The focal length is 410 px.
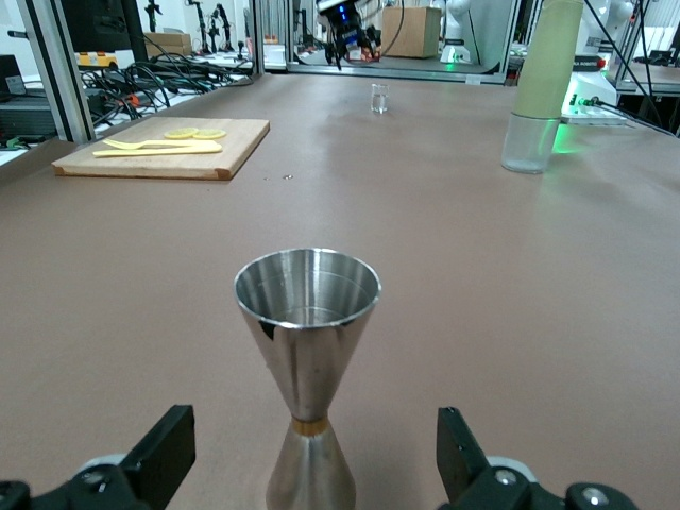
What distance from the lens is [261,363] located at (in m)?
0.265

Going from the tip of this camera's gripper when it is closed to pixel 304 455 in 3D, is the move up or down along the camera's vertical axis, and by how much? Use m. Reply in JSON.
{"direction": "down", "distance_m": 0.024}

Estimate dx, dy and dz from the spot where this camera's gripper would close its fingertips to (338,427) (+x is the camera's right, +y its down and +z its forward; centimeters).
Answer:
(0.8, 3.0, 6.1)

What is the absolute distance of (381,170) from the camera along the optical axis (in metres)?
0.627

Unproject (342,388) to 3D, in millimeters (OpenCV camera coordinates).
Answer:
(-1, 78, 249)

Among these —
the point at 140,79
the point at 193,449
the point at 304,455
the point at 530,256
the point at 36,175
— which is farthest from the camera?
the point at 140,79

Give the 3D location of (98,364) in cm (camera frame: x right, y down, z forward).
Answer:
(-15.5, 6.7, 25.8)

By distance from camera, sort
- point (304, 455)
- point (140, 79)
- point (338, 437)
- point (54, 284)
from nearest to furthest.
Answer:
point (304, 455) → point (338, 437) → point (54, 284) → point (140, 79)

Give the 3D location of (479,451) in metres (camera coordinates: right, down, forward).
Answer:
(0.039, 0.055, 0.118)

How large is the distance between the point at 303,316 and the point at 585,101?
1115 mm

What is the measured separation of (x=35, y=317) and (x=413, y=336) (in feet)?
0.899

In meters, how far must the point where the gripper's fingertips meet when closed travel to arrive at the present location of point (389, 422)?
0.079

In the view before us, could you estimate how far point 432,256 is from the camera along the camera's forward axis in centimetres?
39.7

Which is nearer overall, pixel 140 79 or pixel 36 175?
pixel 36 175

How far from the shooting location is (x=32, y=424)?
0.219 meters

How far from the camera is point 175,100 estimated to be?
1.117 m

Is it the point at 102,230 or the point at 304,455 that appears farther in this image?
the point at 102,230

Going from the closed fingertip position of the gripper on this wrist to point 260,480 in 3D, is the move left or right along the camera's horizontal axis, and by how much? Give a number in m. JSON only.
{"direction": "left", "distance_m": 0.030}

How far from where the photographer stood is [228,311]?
12.22 inches

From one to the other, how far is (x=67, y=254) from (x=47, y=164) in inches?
12.06

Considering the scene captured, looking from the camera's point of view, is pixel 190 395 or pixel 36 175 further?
pixel 36 175

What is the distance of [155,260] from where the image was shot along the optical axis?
372 mm

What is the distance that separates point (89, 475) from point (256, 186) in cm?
47.0

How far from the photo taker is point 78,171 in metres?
0.548

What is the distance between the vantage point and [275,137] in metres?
0.782

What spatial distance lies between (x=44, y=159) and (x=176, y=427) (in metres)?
0.633

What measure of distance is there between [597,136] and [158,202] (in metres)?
0.900
